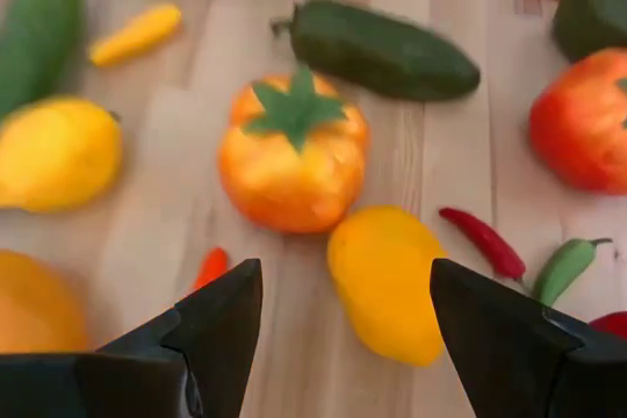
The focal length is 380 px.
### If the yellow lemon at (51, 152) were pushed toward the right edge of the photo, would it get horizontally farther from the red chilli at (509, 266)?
no

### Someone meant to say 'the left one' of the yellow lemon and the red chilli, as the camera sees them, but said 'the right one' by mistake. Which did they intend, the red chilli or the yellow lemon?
the yellow lemon

